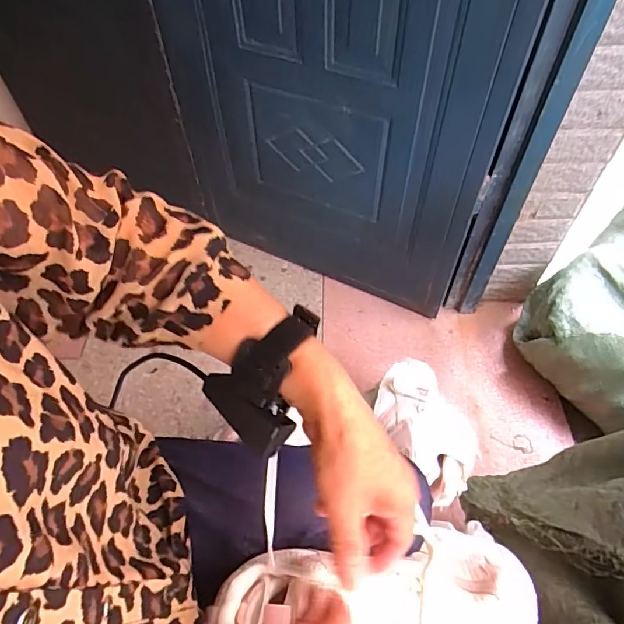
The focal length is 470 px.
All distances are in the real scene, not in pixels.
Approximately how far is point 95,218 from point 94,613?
216mm

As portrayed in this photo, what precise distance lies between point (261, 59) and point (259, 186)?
0.908ft

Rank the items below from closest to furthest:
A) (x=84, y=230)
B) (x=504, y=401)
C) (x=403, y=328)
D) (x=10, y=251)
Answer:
(x=10, y=251) < (x=84, y=230) < (x=504, y=401) < (x=403, y=328)

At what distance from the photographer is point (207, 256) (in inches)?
11.69

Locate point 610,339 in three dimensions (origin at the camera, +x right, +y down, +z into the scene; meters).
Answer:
(0.546, 0.051, 0.850)

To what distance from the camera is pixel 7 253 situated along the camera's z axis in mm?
247

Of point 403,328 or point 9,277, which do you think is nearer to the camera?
point 9,277

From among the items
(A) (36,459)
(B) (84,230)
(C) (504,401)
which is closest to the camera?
(A) (36,459)

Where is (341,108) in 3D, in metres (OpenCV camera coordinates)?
(0.050, -0.345, 0.789)

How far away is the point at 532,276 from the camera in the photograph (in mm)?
1060

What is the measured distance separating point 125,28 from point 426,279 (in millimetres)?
801

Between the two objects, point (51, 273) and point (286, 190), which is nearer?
point (51, 273)

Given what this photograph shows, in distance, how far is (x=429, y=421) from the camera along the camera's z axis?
0.680 metres

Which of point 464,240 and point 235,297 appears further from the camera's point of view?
point 464,240

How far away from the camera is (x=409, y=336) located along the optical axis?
3.535 ft

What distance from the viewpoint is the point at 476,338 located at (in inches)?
42.30

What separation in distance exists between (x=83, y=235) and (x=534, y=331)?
91.9cm

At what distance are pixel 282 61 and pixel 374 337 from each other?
0.597 metres

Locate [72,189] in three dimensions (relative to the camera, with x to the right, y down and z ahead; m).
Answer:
(-0.136, -0.069, 0.265)

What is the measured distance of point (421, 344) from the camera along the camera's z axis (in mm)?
1066

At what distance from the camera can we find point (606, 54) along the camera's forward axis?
667mm

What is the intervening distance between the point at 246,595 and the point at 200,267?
282mm

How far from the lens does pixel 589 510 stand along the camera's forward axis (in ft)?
1.959
